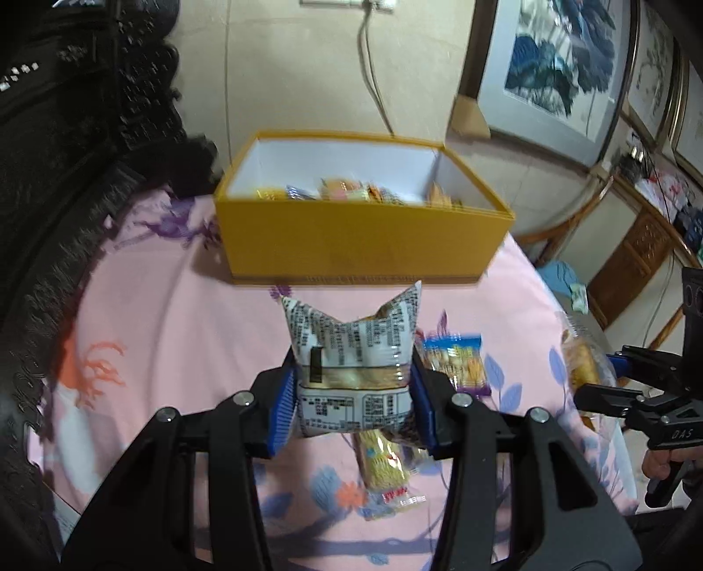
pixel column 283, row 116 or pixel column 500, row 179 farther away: Pixel column 500, row 179
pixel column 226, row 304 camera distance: 287 mm
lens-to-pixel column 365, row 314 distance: 303 mm
